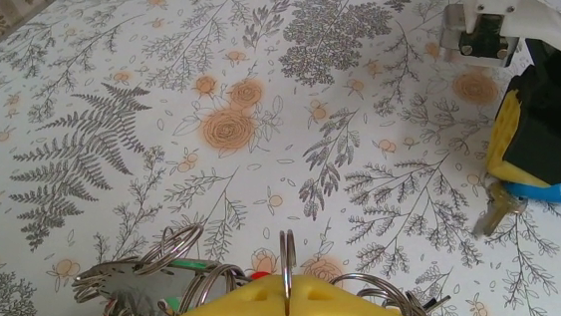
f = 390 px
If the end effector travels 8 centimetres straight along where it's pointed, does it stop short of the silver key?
Yes
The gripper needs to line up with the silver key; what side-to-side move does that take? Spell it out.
Right by sixteen centimetres
